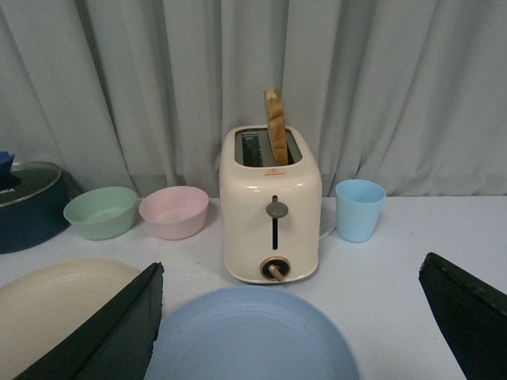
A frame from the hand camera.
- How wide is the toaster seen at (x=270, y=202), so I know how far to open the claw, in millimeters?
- 120 mm
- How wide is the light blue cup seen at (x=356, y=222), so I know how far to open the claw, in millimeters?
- 65 mm
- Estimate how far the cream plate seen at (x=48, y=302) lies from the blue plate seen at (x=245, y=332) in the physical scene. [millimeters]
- 262 mm
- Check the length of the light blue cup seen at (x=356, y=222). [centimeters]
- 10.0 cm
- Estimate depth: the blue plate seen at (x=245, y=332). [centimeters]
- 36.3 cm
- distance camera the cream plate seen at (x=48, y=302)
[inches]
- 16.0 in
